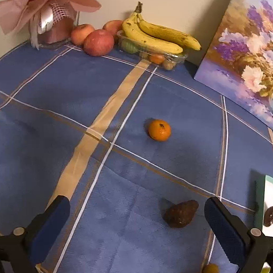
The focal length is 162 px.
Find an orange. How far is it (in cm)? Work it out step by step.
Location: (159, 129)
Endpoints: (147, 128), (171, 132)
Apparent span = √((171 - 147)² + (132 - 128)²) = 24 px
Actual span ≈ 3.8 cm
Distance from the camera = focal length × actual span / apparent span = 162 × 3.8 / 24 = 25.7 cm
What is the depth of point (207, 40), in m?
0.364
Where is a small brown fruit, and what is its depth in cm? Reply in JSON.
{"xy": [210, 271], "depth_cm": 16.0}
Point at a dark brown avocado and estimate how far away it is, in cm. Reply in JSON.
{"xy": [181, 217], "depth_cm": 18.5}
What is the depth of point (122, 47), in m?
0.368
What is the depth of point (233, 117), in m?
0.349
